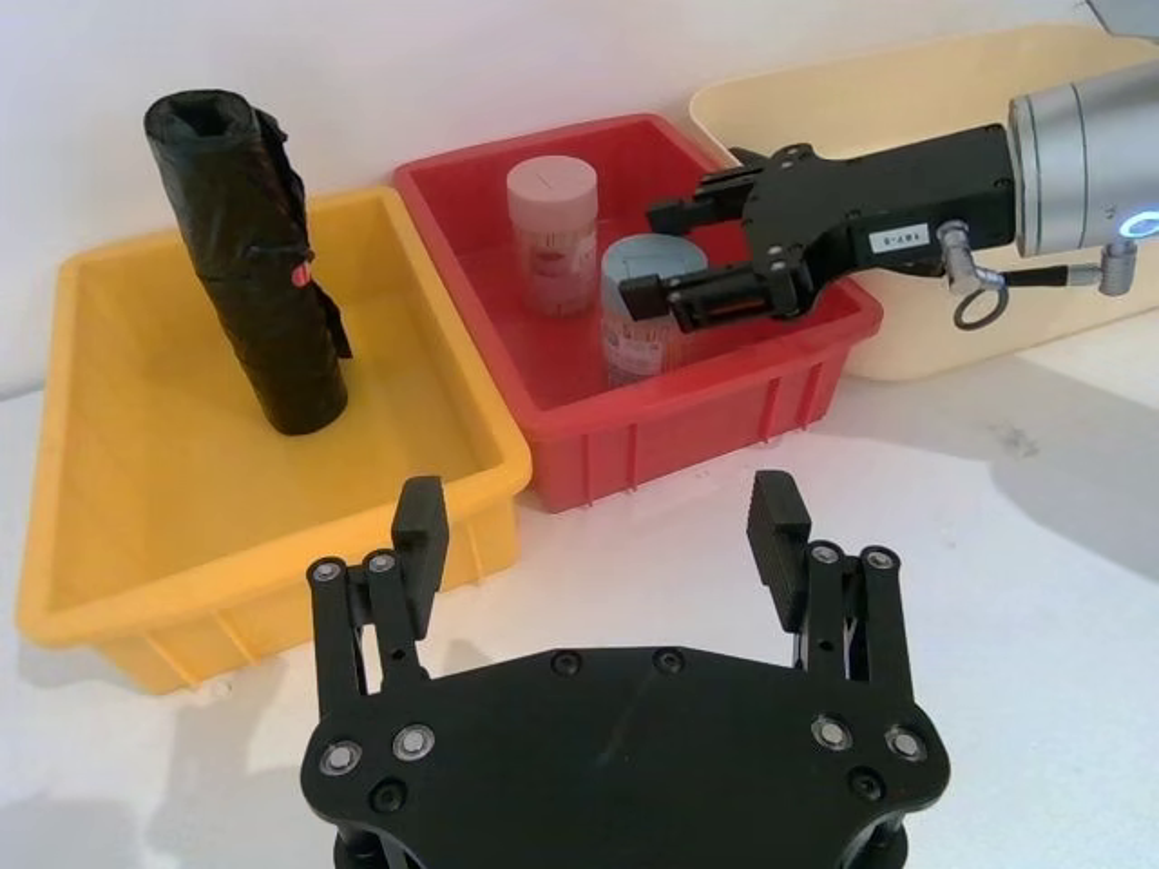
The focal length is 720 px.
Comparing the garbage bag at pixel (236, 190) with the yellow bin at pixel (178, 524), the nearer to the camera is the garbage bag.
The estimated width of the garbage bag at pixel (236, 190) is 1.9 in.
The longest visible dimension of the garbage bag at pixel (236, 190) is 6.5 in.
